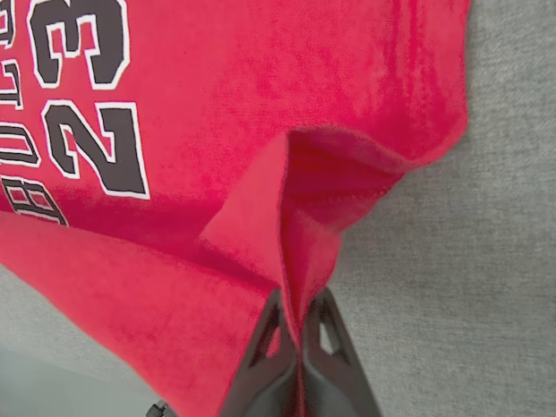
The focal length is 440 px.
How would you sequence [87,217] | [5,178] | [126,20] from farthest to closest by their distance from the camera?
1. [5,178]
2. [87,217]
3. [126,20]

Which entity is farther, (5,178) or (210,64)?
(5,178)

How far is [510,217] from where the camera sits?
0.387 feet

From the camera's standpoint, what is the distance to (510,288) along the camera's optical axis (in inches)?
4.73

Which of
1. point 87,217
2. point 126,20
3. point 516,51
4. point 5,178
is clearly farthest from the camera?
point 5,178

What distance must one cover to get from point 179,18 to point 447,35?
10.1 centimetres

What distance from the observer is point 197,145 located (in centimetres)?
17.8

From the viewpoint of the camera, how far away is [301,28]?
14.5 cm

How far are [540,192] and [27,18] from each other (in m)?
0.24

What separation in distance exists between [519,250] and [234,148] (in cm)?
10.2

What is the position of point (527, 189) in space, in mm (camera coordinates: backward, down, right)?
(-115, -5, 66)

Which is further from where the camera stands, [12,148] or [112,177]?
[12,148]

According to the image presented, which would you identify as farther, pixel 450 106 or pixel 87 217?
pixel 87 217

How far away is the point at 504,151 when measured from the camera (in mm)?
116

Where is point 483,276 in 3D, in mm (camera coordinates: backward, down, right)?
(-124, 20, 59)

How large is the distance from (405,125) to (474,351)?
0.232 feet

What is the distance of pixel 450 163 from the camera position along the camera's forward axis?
0.12 m

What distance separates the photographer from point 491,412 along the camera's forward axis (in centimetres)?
12.8

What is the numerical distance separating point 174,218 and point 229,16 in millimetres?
82

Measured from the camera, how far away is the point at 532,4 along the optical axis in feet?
0.36

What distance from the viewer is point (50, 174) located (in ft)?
0.80

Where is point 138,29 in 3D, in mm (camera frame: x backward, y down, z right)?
(-186, -71, -55)

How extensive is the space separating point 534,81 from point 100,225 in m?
0.19
